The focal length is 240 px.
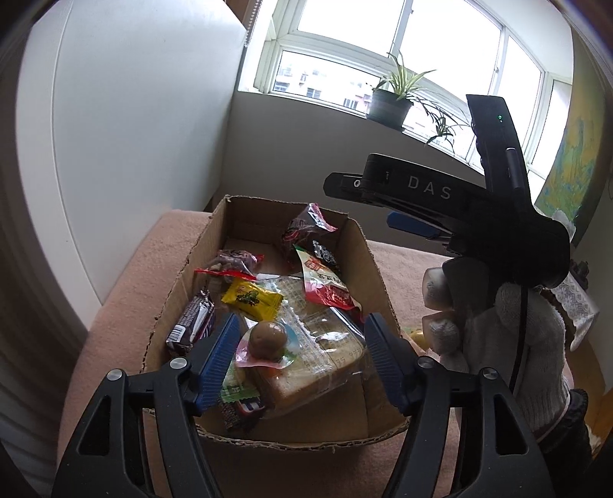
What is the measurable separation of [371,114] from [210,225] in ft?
2.271

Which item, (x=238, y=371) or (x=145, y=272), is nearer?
(x=238, y=371)

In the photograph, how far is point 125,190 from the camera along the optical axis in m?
0.204

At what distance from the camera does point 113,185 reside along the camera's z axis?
0.177 meters

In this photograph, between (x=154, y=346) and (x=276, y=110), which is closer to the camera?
(x=154, y=346)

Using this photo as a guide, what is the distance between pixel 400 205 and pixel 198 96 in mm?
418

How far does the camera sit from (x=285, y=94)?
3.756 ft

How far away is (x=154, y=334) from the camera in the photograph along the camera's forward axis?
0.114 m

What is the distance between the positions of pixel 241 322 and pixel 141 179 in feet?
0.734

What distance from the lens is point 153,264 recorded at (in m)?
0.234

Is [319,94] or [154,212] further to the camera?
[319,94]

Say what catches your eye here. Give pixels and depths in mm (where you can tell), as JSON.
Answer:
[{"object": "cardboard box", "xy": [267, 437], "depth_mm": 129}, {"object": "yellow candy wrapper", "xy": [251, 299], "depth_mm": 178}, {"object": "wrapped bread slice", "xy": [317, 363], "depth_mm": 146}, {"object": "clear pouch", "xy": [267, 338]}]

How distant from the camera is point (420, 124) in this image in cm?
129.3

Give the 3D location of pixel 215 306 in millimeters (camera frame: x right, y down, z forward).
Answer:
(-71, 42, 180)

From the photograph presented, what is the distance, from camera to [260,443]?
0.085m

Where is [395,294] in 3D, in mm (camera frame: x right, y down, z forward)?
(124, 53, 294)

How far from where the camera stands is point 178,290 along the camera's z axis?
154 millimetres

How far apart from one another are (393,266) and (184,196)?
404 mm
